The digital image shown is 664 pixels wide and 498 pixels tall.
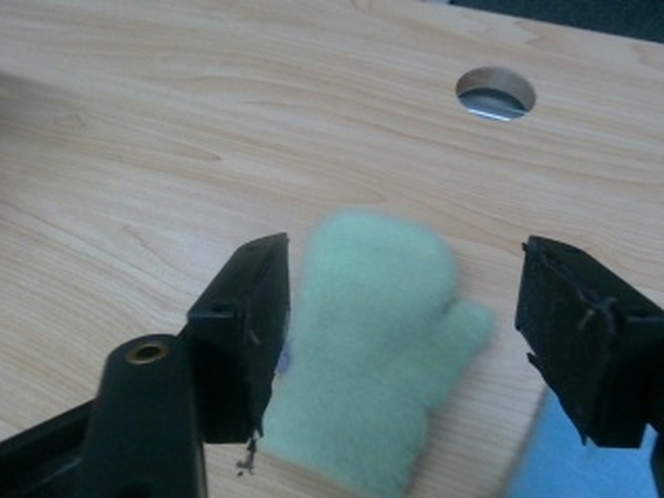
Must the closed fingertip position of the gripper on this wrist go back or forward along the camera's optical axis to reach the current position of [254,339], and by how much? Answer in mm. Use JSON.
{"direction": "back", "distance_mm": 34}

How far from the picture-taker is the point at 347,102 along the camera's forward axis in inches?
11.10

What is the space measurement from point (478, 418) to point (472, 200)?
0.367ft

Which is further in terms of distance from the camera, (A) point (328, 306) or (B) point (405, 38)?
(B) point (405, 38)

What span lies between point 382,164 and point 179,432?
215 mm

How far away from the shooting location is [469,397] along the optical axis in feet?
0.607

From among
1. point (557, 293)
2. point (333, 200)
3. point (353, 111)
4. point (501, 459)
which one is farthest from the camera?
point (353, 111)

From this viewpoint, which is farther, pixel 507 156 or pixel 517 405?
pixel 507 156

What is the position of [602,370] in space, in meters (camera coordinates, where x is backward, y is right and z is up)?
(-0.069, 0.043, -0.019)

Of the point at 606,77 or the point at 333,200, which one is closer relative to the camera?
the point at 333,200

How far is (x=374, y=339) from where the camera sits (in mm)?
181

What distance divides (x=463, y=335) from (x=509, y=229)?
73 millimetres

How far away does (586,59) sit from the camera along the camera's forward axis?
11.47 inches

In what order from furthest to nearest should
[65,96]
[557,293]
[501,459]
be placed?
1. [65,96]
2. [501,459]
3. [557,293]

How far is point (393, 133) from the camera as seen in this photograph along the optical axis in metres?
0.266

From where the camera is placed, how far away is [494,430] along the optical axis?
178 millimetres

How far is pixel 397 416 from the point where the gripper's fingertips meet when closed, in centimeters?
7.8

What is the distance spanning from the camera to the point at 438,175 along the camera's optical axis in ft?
0.812

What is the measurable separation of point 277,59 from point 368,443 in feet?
0.826

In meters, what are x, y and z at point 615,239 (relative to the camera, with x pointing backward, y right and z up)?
(-0.219, 0.144, 0.005)

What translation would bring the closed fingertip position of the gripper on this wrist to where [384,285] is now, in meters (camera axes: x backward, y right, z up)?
(-0.078, 0.007, -0.009)

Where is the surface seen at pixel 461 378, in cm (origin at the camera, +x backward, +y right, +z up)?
(-18.9, 5.6, -5.5)

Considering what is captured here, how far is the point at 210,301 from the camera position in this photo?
75 millimetres

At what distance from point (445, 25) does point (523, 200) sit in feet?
0.523

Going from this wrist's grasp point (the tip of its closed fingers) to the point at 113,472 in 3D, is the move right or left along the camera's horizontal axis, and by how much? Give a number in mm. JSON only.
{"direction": "left", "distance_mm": 40}

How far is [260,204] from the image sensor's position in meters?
0.244

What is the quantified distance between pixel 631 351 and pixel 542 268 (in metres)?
0.025
